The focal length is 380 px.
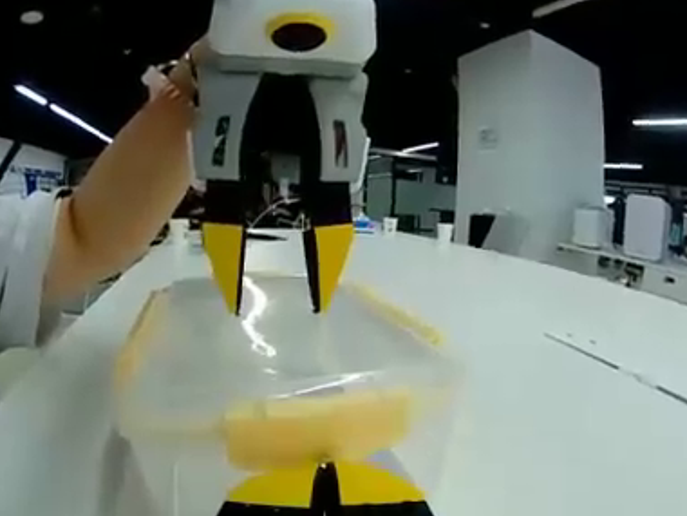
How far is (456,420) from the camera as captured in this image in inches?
9.50

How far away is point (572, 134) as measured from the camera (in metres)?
2.915

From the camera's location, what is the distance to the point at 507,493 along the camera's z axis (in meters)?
0.164

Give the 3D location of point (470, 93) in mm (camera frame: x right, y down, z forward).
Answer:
(1336, -1746, 3590)

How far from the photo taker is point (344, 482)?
0.090 metres

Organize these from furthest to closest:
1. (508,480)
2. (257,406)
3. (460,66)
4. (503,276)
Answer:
(460,66) → (503,276) → (508,480) → (257,406)

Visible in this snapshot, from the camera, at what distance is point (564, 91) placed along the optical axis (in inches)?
112.10

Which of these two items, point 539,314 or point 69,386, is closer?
point 69,386

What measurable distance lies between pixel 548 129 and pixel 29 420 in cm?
353.5

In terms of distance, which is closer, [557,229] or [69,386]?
[69,386]

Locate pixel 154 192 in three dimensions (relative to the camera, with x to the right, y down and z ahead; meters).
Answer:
(-0.149, -0.055, 0.275)

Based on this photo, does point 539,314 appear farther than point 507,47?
No

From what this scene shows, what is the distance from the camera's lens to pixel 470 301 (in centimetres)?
60.1

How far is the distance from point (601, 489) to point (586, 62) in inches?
165.48

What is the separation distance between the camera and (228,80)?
0.571ft

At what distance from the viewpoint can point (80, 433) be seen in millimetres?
183

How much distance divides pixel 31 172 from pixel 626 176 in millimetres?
8707

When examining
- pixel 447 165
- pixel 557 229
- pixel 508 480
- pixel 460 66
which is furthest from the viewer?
pixel 447 165

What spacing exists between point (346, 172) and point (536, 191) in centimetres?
320.6

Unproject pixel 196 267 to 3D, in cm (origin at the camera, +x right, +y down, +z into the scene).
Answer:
(-32.8, 1.6, 80.9)

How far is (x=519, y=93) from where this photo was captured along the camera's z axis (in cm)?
295.7

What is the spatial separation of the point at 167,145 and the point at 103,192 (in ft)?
0.228

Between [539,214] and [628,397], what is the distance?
2998mm
